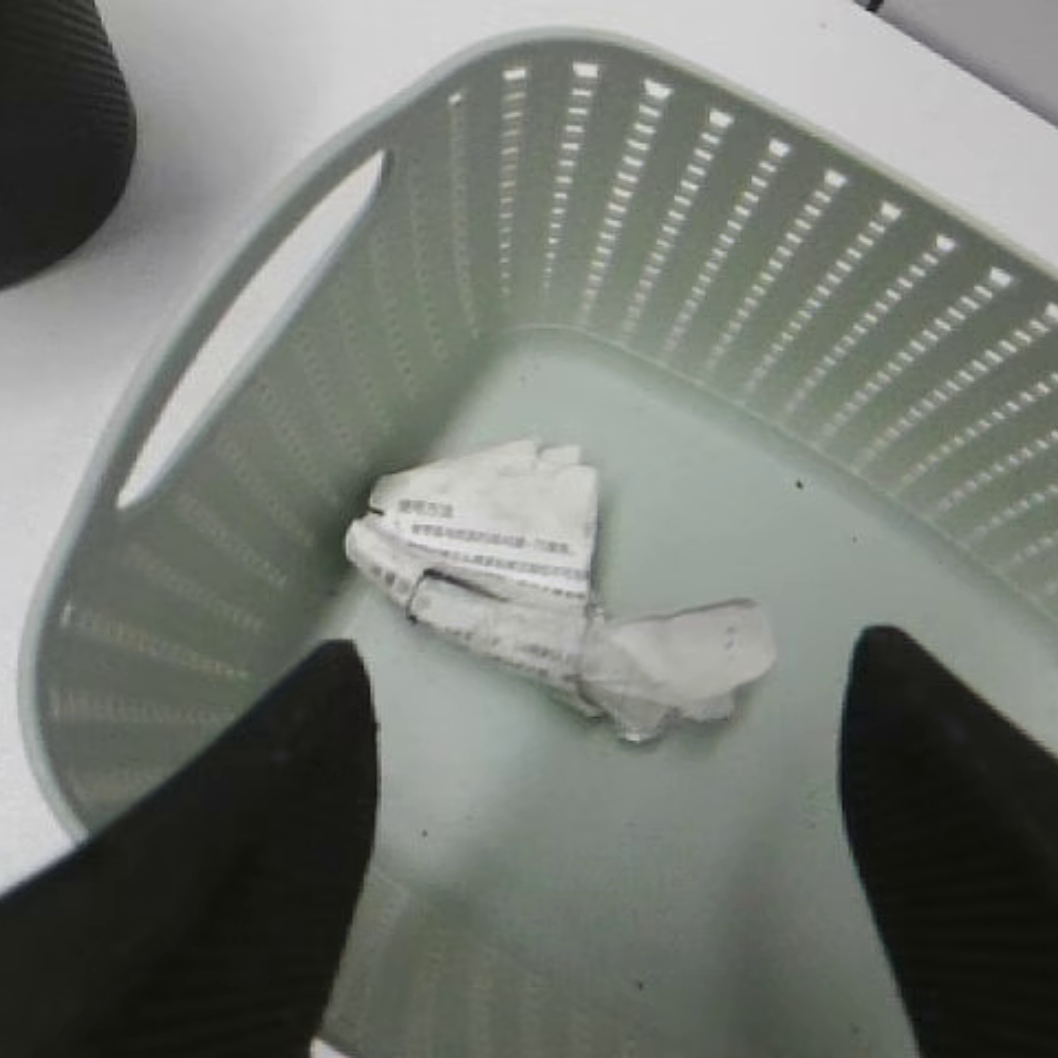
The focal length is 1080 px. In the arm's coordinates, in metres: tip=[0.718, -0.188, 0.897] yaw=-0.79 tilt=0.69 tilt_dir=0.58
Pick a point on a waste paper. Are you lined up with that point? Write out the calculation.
Waste paper: pixel (543, 580)
Going straight down, the gripper lands at: (520, 740)
Gap right in the picture ≈ 0.002 m
Gap up in the picture ≈ 0.030 m
Picture right, in the arm's axes = (cos(yaw), sin(yaw)) = (cos(-0.79), sin(-0.79)) = (0.704, -0.710)
Picture up, in the arm's axes = (-sin(yaw), cos(yaw)) = (0.710, 0.704)
Move = gap right × picture right + gap up × picture up = 0.002 × (0.704, -0.710) + 0.030 × (0.710, 0.704) = (0.023, 0.020) m
Target = tip + move = (0.718, -0.188) + (0.023, 0.020) = (0.741, -0.168) m
Distance to move = √(0.023² + 0.020²) = 0.030 m
Lined up (within 0.02 m)? 0.030 ≥ 0.02, so no
